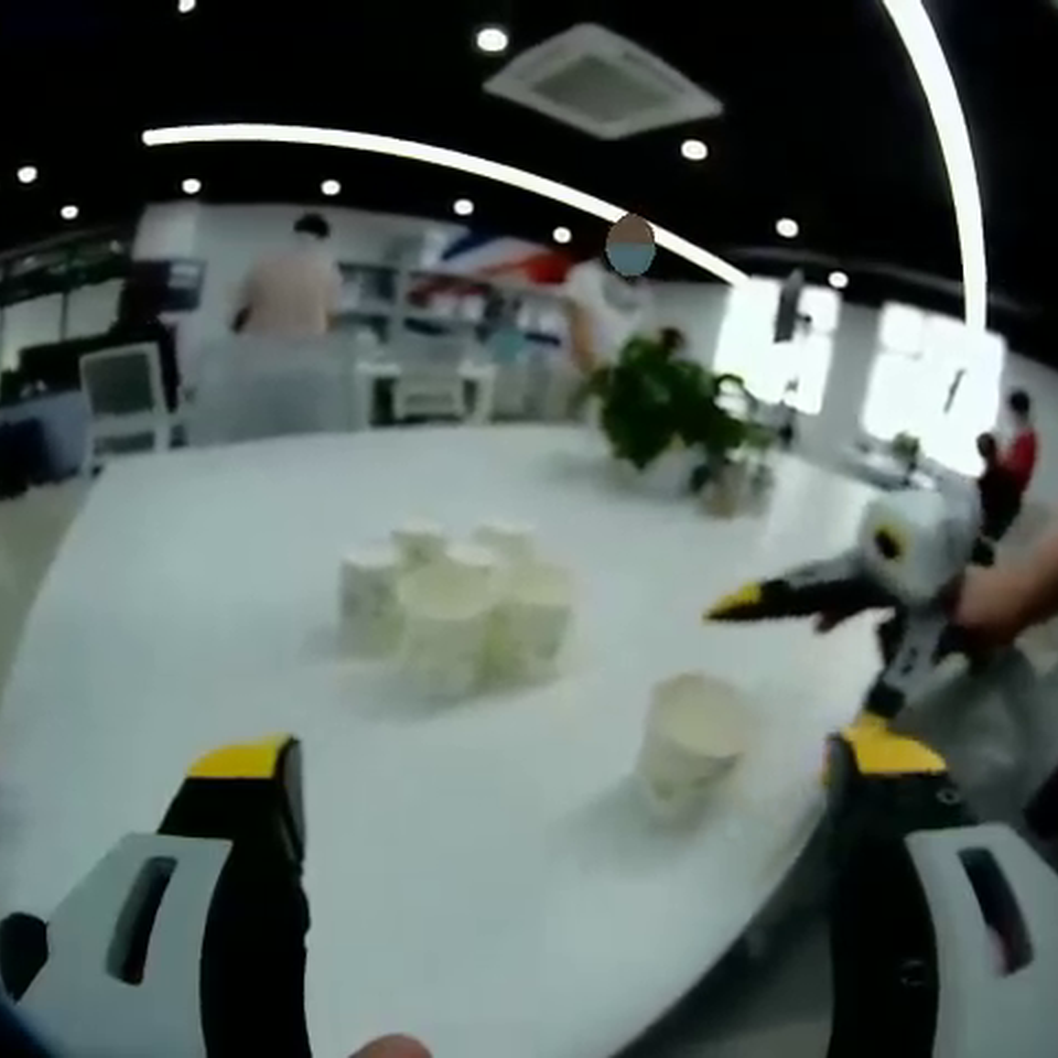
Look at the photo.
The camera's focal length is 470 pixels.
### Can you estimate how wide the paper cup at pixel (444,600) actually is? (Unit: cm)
5.9 centimetres

